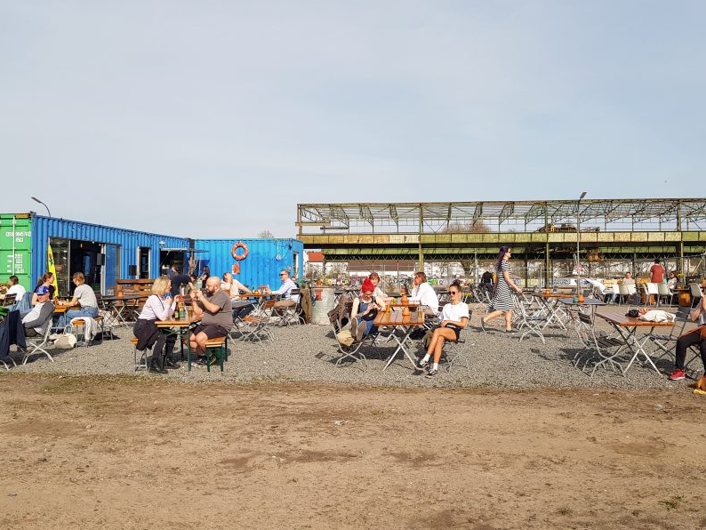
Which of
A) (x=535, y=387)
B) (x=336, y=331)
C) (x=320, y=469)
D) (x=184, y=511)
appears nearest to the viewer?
(x=184, y=511)

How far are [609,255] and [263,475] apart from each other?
107ft

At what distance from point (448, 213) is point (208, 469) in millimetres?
28992

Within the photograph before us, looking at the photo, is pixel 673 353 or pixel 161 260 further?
pixel 161 260

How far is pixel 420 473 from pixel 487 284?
599 inches

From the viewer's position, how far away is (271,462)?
164 inches

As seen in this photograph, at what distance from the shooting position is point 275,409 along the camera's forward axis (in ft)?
18.9

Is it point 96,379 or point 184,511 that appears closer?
point 184,511

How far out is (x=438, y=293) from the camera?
53.5ft

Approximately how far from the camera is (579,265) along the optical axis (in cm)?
2585

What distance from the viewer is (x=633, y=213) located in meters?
32.4

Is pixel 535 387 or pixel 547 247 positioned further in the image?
pixel 547 247

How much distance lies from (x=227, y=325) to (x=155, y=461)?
3638 mm

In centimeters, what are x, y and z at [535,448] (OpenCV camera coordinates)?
(137, 137, 446)

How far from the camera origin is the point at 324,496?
3.55 m

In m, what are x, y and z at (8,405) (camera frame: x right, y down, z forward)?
(-3.41, 1.39, 5.99)

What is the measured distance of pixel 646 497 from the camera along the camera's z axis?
11.4ft

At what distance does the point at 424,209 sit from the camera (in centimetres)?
3185

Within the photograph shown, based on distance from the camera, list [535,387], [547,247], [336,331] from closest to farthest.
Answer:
[535,387], [336,331], [547,247]

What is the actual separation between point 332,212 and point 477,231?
8313 mm

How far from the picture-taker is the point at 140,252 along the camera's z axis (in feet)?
64.6

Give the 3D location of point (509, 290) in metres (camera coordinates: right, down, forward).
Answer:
(2.99, 0.49, 11.42)

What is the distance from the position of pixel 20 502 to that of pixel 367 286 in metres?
8.40
